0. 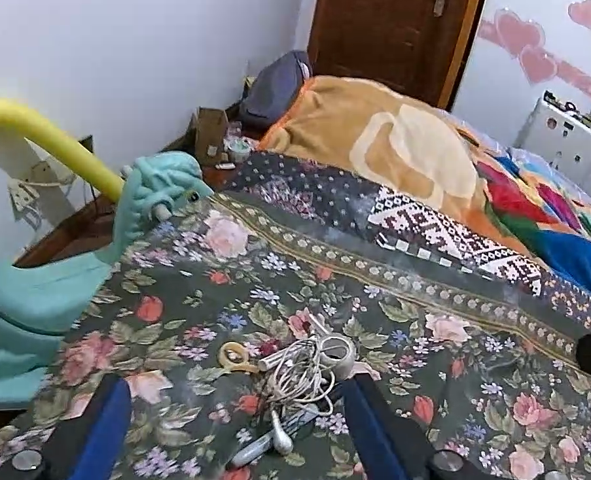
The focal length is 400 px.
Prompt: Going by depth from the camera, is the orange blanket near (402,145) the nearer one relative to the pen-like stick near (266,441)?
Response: Nope

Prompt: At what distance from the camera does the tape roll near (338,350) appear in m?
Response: 0.363m

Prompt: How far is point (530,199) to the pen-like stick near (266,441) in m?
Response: 0.868m

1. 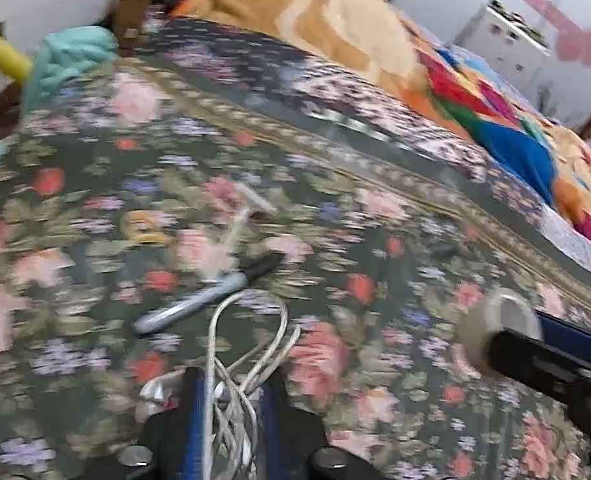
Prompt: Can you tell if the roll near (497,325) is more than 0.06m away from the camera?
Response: Yep

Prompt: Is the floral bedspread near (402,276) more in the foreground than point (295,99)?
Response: Yep

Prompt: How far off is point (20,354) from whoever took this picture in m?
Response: 0.186m

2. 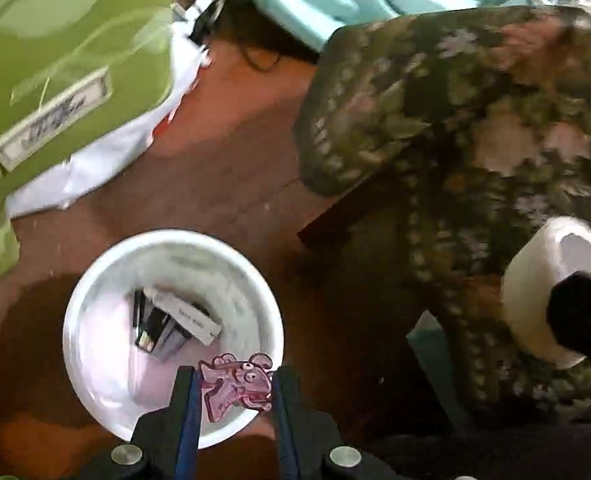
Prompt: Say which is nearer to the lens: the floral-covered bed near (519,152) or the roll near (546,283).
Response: The roll

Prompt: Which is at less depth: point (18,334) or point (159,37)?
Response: Point (159,37)

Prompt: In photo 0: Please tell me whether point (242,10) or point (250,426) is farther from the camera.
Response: Point (242,10)

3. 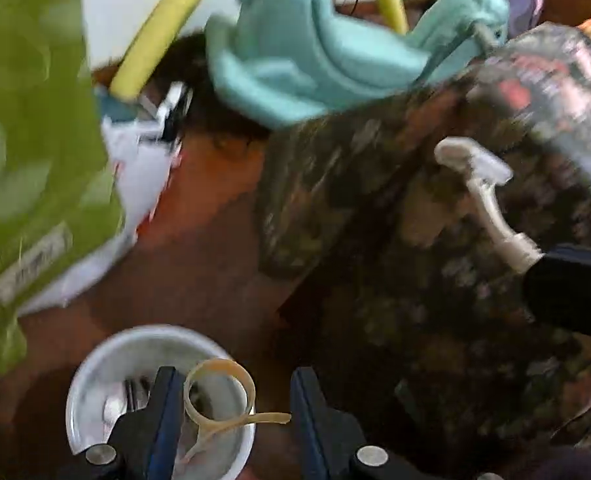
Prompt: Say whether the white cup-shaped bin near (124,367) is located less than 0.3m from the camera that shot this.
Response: Nope

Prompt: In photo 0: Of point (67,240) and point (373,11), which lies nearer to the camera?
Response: Point (67,240)

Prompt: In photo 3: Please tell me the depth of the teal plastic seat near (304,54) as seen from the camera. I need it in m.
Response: 0.670m

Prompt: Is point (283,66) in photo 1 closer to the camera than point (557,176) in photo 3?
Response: Nope

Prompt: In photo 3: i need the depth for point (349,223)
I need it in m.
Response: 0.341m

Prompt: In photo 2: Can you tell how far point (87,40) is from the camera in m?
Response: 0.124m

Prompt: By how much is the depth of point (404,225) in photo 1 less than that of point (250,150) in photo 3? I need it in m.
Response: 0.372m

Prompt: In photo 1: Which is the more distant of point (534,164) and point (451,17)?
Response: Point (451,17)

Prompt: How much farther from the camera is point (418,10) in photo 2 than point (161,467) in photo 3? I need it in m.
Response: 0.569m

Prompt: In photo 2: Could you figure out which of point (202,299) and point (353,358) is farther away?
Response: Point (353,358)

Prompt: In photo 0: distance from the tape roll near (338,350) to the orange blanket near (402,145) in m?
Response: 0.365m

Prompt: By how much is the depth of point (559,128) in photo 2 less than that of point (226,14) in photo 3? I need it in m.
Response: 0.537m

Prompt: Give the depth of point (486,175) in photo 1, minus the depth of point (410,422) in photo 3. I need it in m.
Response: -0.148m

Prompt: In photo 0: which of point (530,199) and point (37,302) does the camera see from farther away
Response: Point (530,199)

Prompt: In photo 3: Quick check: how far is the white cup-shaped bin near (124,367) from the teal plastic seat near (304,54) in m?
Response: 0.584m

